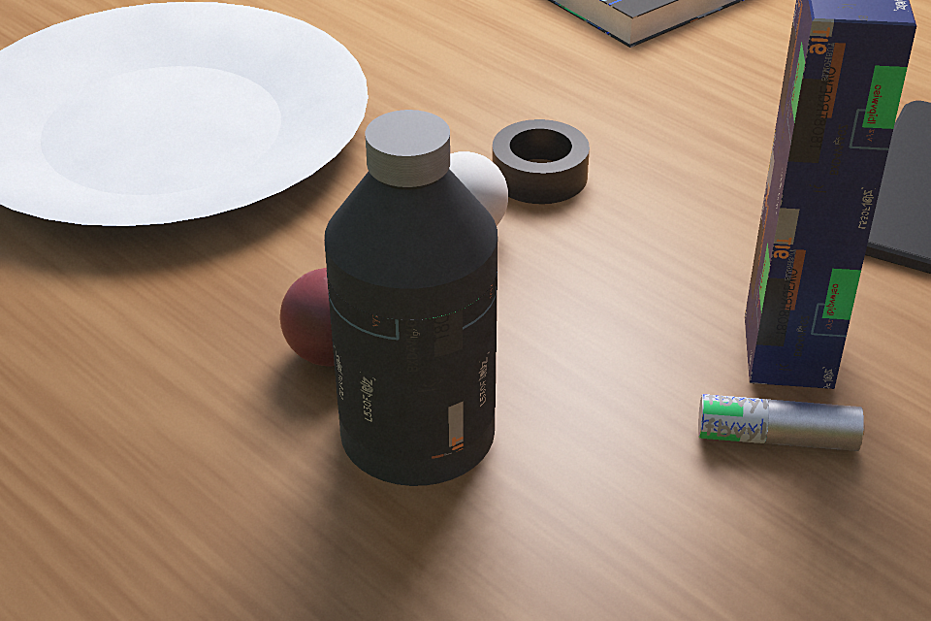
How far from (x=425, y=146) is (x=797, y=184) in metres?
0.152

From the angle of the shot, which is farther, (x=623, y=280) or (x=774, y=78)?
(x=774, y=78)

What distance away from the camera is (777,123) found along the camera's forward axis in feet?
1.880

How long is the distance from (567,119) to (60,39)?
297mm

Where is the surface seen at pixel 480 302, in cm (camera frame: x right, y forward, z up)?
(0.6, 52.0, 0.3)

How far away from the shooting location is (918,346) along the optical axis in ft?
2.063

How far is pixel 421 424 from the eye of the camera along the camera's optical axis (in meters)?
0.542

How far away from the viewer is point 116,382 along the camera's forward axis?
61.2 centimetres

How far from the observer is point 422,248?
49.8cm

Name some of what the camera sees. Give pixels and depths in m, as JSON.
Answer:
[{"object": "bottle", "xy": [413, 309], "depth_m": 0.505}, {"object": "battery", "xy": [781, 422], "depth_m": 0.570}]

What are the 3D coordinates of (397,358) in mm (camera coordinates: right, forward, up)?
(-25, 521, -18)

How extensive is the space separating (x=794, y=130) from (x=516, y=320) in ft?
0.557

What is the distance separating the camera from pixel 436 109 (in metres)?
0.783

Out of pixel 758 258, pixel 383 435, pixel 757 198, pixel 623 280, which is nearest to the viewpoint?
pixel 383 435

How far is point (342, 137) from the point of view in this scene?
726 millimetres

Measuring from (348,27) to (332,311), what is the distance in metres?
0.365

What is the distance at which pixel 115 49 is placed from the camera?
81.4 cm

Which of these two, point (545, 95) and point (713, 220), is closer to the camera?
point (713, 220)
